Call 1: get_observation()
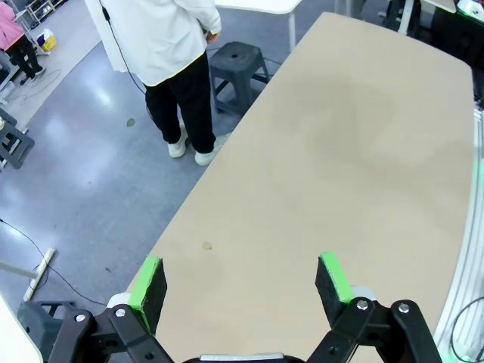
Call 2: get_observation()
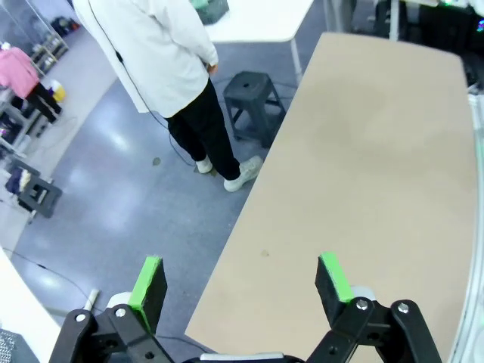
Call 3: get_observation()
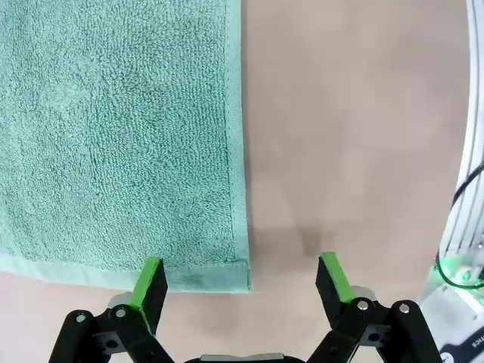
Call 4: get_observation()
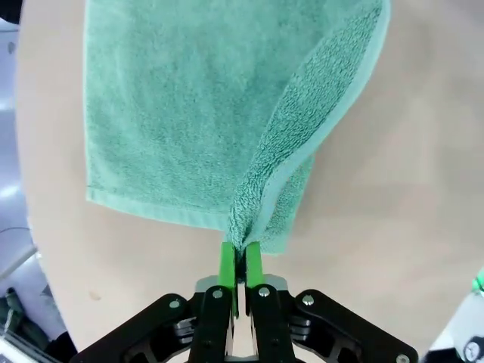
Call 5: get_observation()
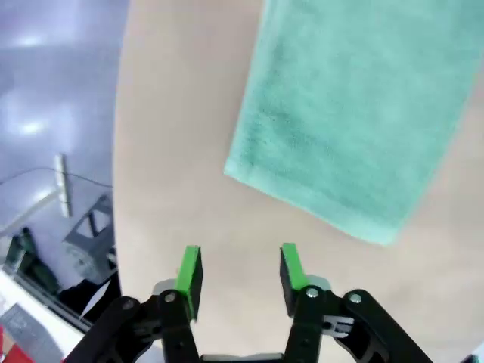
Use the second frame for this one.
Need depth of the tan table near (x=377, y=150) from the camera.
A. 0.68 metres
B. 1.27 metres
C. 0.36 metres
A. 0.68 metres
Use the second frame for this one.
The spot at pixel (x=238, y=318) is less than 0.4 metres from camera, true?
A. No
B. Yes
A. No
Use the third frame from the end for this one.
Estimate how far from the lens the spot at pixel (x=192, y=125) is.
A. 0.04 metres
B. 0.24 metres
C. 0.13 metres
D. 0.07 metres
C. 0.13 metres
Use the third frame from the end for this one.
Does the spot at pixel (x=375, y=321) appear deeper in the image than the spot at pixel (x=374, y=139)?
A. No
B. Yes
A. No
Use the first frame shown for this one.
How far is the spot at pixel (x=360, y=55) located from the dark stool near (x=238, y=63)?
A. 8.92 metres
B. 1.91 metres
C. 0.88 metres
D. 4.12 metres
C. 0.88 metres
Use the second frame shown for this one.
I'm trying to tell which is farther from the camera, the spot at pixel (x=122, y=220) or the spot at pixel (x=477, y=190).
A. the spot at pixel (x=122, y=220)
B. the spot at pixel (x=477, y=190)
A. the spot at pixel (x=122, y=220)
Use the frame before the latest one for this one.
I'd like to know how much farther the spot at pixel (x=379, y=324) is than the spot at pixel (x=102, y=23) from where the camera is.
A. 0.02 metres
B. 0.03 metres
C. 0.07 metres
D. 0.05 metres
C. 0.07 metres
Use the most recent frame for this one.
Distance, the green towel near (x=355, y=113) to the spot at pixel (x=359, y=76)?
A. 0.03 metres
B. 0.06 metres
A. 0.03 metres
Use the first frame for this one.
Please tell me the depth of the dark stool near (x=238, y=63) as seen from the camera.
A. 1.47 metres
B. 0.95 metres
A. 1.47 metres
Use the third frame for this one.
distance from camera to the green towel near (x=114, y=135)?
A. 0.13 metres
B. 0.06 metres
A. 0.13 metres
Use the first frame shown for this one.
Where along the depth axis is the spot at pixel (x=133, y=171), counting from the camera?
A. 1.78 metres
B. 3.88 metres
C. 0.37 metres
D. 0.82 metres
A. 1.78 metres
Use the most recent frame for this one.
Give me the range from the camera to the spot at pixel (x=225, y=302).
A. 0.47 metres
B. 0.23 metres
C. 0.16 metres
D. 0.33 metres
D. 0.33 metres
